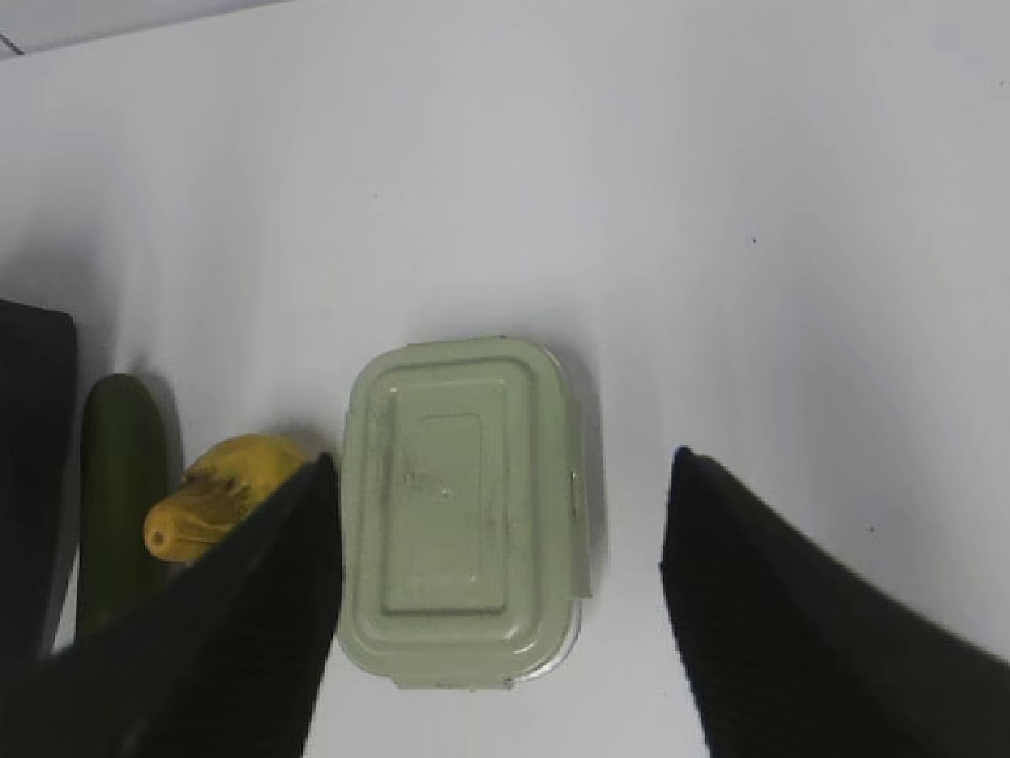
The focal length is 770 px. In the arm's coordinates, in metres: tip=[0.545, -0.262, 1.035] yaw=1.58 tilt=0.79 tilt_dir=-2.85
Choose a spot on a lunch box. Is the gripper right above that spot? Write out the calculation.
Lunch box: at (463, 510)
Going straight down, the gripper lands at: (640, 574)
Gap right in the image ≈ -0.066 m
Gap up in the image ≈ 0.024 m
Image right, in the arm's axes = (cos(yaw), sin(yaw)) = (cos(1.58), sin(1.58)) = (-0.009, 1.000)
Image up, in the arm's axes = (-sin(yaw), cos(yaw)) = (-1.000, -0.009)
Move = gap right × image right + gap up × image up = -0.066 × (-0.009, 1.000) + 0.024 × (-1.000, -0.009) = (-0.023, -0.066) m
Target = tip + move = (0.545, -0.262) + (-0.023, -0.066) = (0.522, -0.328) m
Length of the move = √((-0.023)² + (-0.066)²) = 0.070 m
Lined up (within 0.02 m)? 0.070 ≥ 0.02, so no
